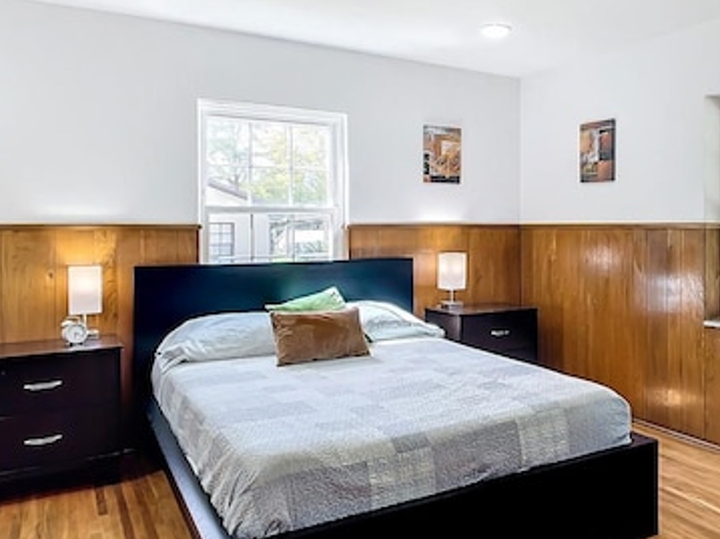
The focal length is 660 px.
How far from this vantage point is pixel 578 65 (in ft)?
14.7

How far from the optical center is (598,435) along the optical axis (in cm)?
261

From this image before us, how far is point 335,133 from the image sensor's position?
452cm

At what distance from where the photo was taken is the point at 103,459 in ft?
11.7

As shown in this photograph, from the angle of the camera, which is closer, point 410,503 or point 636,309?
point 410,503

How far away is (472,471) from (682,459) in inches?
71.1

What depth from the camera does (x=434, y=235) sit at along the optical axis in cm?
484

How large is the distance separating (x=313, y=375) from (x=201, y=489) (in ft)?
2.71

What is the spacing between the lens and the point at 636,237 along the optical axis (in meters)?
4.06

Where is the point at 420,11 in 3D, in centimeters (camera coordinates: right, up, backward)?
(33, 143, -353)

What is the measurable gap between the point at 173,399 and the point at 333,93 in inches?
88.7

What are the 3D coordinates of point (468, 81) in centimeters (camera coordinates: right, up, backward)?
(83, 144, -491)

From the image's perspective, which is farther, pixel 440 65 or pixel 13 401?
pixel 440 65

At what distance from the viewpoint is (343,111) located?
14.7 ft

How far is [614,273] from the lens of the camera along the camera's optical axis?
4.26 metres

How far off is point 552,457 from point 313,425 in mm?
902

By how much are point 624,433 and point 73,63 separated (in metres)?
3.37

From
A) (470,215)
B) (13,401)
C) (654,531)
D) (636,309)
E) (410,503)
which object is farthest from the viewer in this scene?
(470,215)

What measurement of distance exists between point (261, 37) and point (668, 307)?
3.04m

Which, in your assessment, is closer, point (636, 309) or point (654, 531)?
point (654, 531)

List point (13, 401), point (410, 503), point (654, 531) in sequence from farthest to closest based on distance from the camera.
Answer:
point (13, 401), point (654, 531), point (410, 503)

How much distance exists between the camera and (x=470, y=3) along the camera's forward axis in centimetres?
336

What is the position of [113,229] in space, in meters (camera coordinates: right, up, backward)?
(-1.33, 0.24, -3.91)
